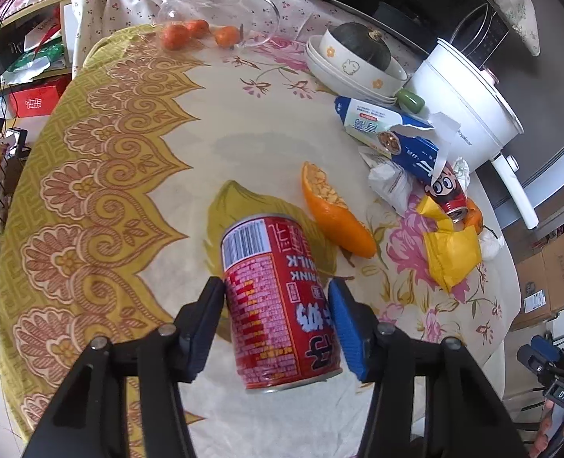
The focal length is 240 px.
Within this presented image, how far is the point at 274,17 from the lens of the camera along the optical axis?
0.321m

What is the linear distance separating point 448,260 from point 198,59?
15.30 inches

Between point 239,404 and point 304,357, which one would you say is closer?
point 304,357

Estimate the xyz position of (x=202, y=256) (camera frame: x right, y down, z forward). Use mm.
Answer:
(-52, 18, 152)

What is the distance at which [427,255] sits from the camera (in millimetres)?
232

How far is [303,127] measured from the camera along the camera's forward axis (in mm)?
248

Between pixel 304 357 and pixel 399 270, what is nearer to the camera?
pixel 304 357

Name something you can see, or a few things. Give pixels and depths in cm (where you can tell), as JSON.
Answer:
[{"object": "white pot", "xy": [468, 106]}, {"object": "red can", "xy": [280, 309], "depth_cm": 10.1}, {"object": "counter", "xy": [102, 196], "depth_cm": 13.9}]

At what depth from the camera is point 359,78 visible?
0.891 ft

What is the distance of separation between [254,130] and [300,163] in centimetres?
5.5

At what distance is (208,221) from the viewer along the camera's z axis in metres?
0.164

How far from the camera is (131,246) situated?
13.5 cm

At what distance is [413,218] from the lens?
24.6cm

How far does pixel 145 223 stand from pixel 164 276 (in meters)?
0.040

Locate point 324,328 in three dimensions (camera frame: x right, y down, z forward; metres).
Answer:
(0.019, 0.045, 0.101)

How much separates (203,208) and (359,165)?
0.176m

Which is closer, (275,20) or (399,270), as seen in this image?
(399,270)

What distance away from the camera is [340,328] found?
9.7cm
